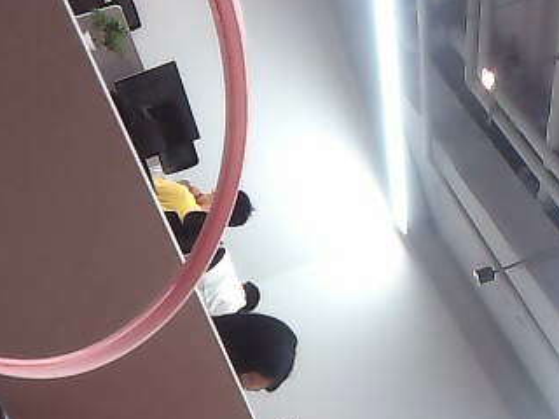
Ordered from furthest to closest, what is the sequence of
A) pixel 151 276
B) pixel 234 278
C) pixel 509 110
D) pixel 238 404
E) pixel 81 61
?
pixel 509 110 > pixel 234 278 > pixel 238 404 > pixel 151 276 > pixel 81 61

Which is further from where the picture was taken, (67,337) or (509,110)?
(509,110)

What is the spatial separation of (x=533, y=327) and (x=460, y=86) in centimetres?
182.8

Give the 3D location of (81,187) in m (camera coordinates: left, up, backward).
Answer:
(0.147, 0.015, -0.620)

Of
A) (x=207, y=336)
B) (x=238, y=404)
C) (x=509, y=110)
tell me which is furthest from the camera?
(x=509, y=110)

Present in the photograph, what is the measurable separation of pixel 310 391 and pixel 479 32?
2.579 m

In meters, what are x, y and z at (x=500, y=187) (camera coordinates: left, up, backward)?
(-1.515, 0.156, -5.342)

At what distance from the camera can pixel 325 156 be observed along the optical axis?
5.882 m

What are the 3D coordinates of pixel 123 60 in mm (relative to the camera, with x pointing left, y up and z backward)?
(859, 826, -4641)

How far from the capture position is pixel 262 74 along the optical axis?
18.843ft

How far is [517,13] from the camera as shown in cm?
477.6

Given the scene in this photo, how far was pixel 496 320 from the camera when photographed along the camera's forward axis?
5.545m

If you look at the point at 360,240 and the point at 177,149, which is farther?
the point at 360,240

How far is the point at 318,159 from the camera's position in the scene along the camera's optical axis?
19.259 ft

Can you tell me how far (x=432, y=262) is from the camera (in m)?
5.839

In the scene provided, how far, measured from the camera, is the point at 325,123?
588.3 cm

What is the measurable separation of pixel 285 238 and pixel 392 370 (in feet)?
4.097

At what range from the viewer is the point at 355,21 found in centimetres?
586.4

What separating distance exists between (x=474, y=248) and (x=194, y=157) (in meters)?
2.884

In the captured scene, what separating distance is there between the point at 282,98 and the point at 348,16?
0.804 m

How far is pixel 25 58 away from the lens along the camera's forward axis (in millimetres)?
536

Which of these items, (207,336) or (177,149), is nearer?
(207,336)

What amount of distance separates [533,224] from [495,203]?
0.968ft
